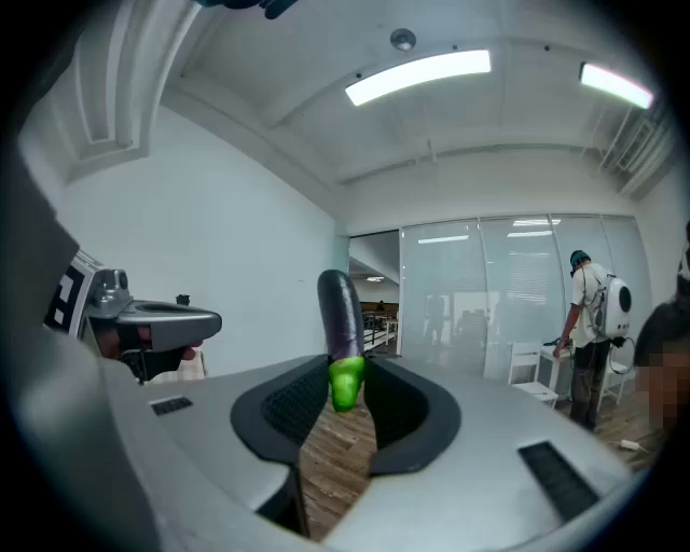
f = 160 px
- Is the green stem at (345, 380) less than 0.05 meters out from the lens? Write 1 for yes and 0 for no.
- 0
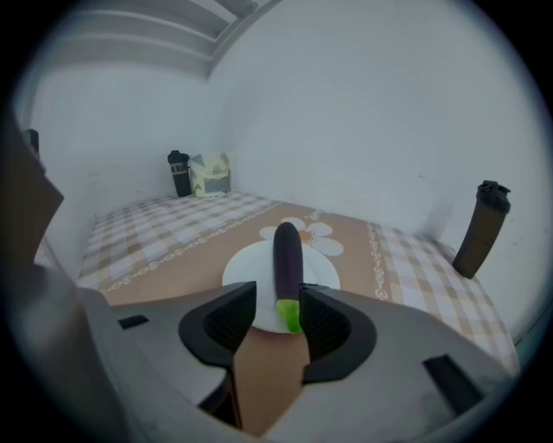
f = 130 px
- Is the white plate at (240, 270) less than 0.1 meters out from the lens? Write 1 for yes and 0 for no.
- 0
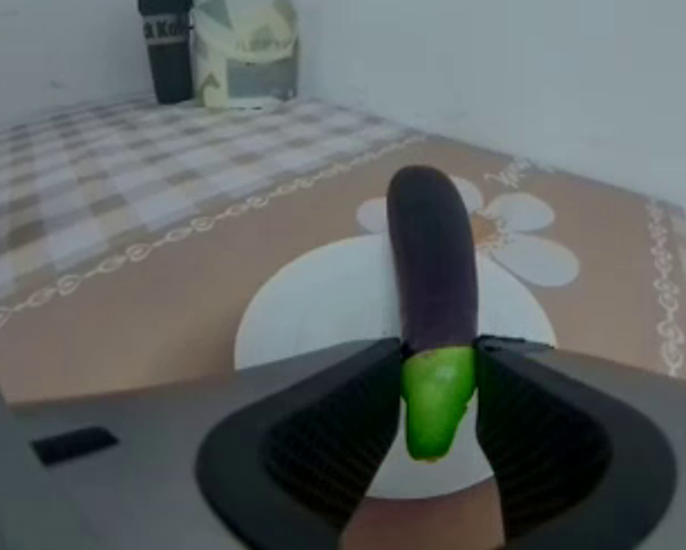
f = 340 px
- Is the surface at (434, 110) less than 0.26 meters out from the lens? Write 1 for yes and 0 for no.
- 0
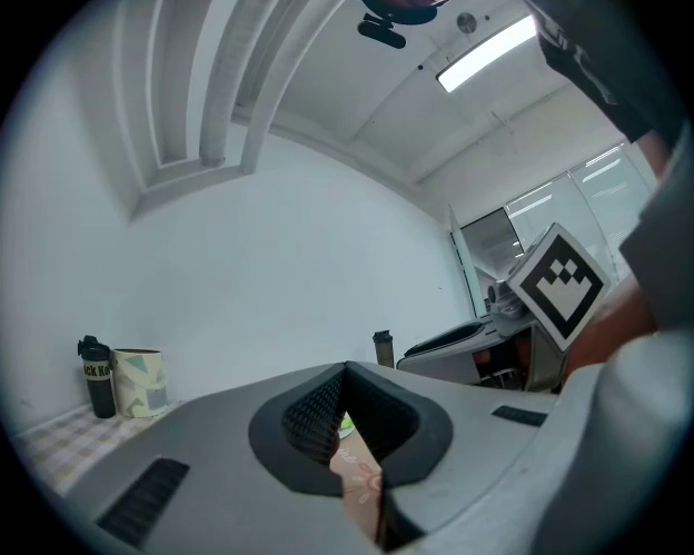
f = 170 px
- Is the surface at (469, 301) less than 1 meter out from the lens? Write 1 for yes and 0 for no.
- 0
